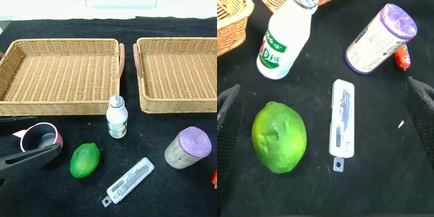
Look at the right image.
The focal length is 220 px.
### closer one? the white bottle located at (281, 36) / the purple-topped roll located at (379, 38)
the white bottle

### Could you tell me the width of the green lime located at (279, 138) in centimeters?
7.1 cm

### Width across the purple-topped roll located at (379, 38), please. Report lengths in centimeters.
6.0 cm

